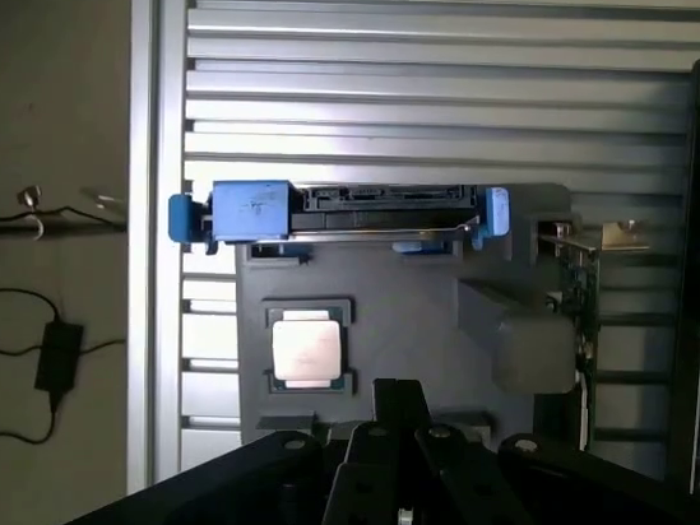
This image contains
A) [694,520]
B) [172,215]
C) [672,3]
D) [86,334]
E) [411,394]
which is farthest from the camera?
[86,334]

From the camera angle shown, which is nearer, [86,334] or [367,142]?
[367,142]

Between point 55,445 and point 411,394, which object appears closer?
point 411,394

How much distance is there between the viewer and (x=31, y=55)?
1.192 metres

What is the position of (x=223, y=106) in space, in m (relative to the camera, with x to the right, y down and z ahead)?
(-0.083, -0.103, 0.330)

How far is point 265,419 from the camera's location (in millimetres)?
325

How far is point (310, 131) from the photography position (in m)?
0.329

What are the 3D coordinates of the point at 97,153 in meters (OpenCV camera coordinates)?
(-0.601, -0.260, 1.191)

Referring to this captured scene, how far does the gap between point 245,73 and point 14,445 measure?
1308 millimetres

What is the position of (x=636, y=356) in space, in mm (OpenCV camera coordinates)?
(191, 62, 330)

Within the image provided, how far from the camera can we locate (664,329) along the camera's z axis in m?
0.328

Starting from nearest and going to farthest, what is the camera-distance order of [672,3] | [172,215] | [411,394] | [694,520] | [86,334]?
[694,520] < [411,394] < [172,215] < [672,3] < [86,334]

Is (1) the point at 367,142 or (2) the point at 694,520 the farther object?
(1) the point at 367,142

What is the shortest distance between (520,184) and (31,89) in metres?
1.289

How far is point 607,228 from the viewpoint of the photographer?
0.653ft

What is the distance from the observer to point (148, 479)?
34.6 centimetres

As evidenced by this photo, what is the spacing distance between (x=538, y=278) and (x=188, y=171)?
24.0cm

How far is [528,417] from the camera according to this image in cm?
32.5

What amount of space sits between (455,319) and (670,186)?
0.166 meters

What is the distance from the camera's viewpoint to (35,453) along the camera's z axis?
1233 millimetres

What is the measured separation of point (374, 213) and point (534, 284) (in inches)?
7.32

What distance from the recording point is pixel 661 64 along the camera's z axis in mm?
317

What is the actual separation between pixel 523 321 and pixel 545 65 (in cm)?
21.1
